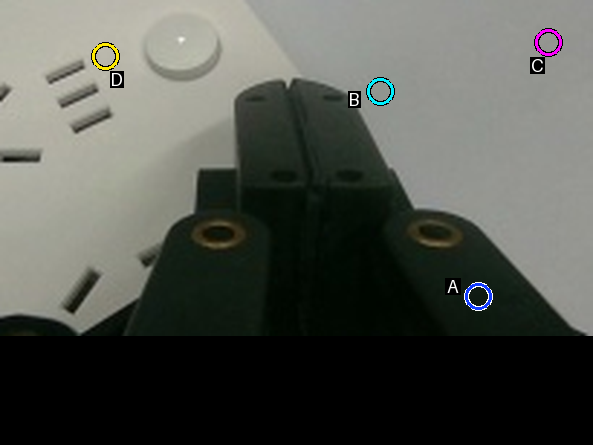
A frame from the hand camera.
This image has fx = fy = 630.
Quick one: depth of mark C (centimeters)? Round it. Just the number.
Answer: 17
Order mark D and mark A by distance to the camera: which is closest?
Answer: mark A
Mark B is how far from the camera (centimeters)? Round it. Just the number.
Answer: 16
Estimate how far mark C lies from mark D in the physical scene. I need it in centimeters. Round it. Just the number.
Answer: 11
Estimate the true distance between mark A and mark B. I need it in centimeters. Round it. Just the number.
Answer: 10
